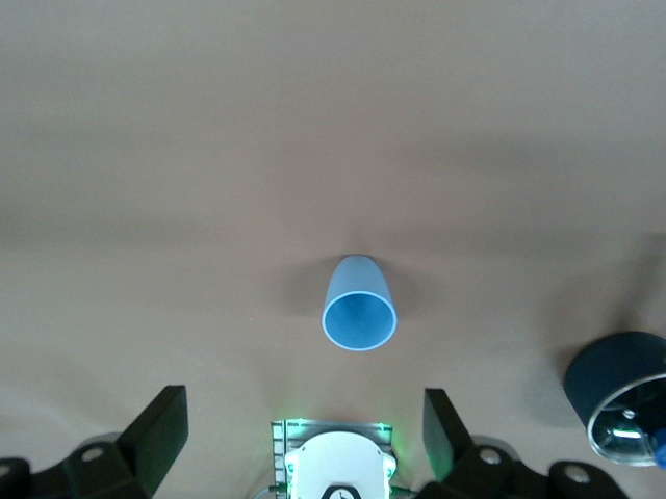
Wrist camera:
Which of the spot at pixel (202, 257) and the spot at pixel (273, 109) is at the greater distance from the camera?
=> spot at pixel (202, 257)
Who's closer to the camera, the spot at pixel (401, 461) or the spot at pixel (616, 137)?
=> spot at pixel (616, 137)
Compute the norm of the vector from the spot at pixel (356, 34) to the spot at pixel (616, 137). Give it in mm. A rough figure will do. Number only.
=> 298
Let me know the depth of the spot at pixel (169, 106). Give it in mm. A rough figure will do. Number only.
=> 426
